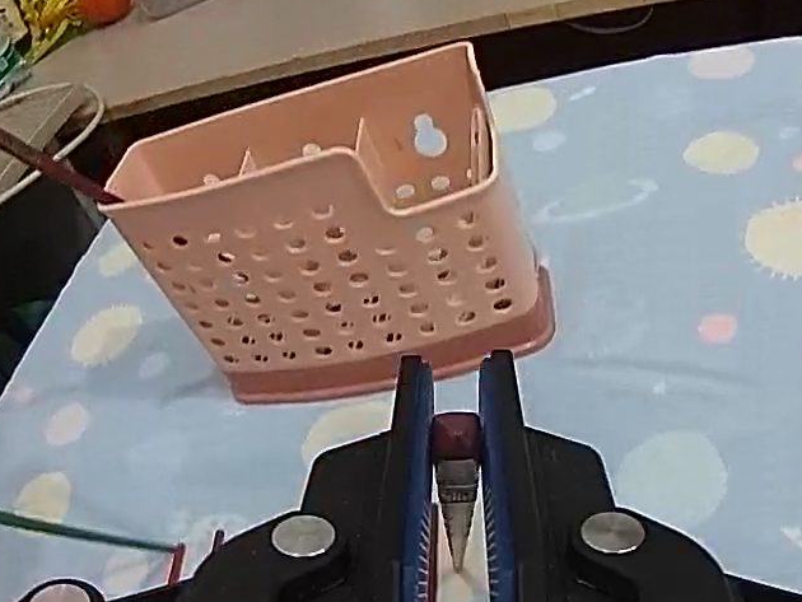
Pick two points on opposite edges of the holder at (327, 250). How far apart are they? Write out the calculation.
True size ≈ 16.1 cm
Edges: (281, 95), (372, 392)
Size in pixels = sqrt((372 - 281)^2 + (392 - 95)^2) = 311 px
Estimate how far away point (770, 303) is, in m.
0.37
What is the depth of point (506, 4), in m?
0.66
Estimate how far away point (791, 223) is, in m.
0.41
